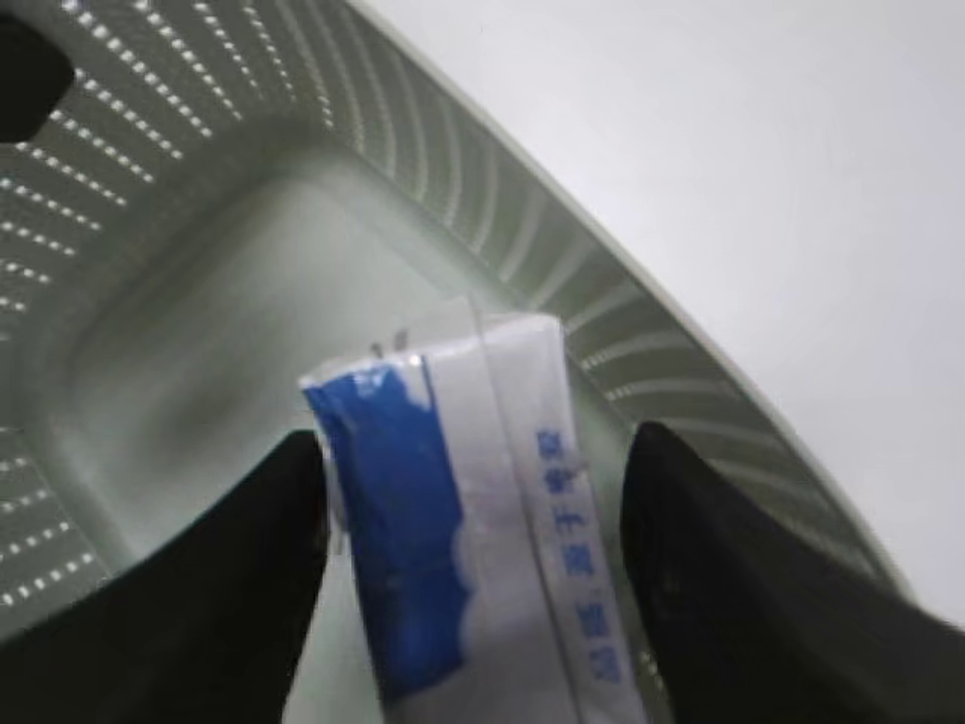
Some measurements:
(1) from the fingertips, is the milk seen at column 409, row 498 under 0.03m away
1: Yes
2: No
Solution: 1
